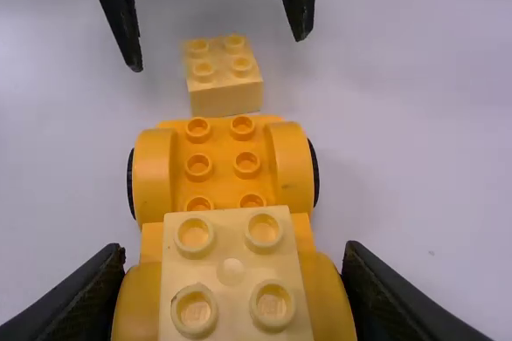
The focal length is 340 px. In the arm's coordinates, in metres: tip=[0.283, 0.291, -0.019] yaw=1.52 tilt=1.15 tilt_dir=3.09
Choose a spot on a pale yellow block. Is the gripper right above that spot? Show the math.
Pale yellow block: at (230, 270)
Spot straight below the gripper: (235, 263)
Offset right in the picture ≈ -0.002 m
Offset up in the picture ≈ -0.008 m
Picture right, in the arm's axes = (cos(yaw), sin(yaw)) = (cos(1.52), sin(1.52)) = (0.051, 0.999)
Picture up, in the arm's axes = (-sin(yaw), cos(yaw)) = (-0.999, 0.051)
Move = offset right × picture right + offset up × picture up = -0.002 × (0.051, 0.999) + (-0.008) × (-0.999, 0.051) = (0.008, -0.002) m
Target = tip + move = (0.283, 0.291) + (0.008, -0.002) = (0.291, 0.289) m
Length of the move = √(0.008² + (-0.002)²) = 0.008 m
Lined up (within 0.02 m)? 0.008 < 0.02, so yes
